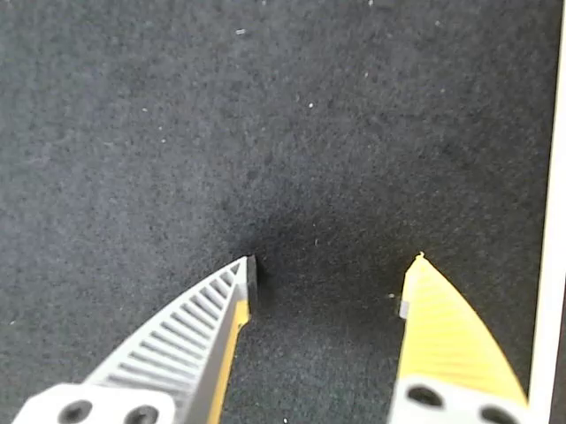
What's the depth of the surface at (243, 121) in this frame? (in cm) Roughly 14.6 cm.
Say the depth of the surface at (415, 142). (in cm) It's roughly 14.0 cm from the lens.
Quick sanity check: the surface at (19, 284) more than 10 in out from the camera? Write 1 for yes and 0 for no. 0
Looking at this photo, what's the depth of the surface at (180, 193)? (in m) The camera is 0.153 m from the surface at (180, 193).
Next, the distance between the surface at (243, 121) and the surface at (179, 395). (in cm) Around 9.7 cm.
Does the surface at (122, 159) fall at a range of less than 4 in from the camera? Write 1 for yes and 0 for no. 0
